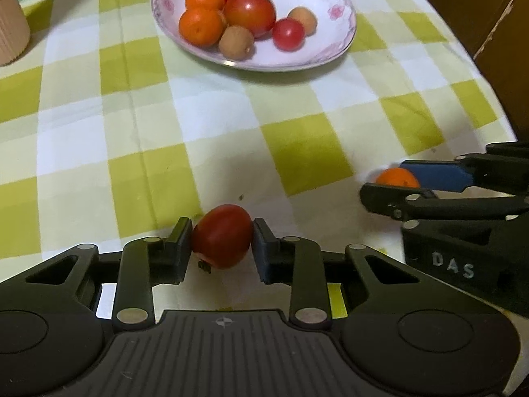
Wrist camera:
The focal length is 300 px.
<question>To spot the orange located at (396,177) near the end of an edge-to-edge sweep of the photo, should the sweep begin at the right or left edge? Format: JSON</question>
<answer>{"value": "left"}</answer>
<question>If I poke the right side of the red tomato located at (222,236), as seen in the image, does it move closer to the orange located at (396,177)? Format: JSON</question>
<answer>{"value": "no"}</answer>
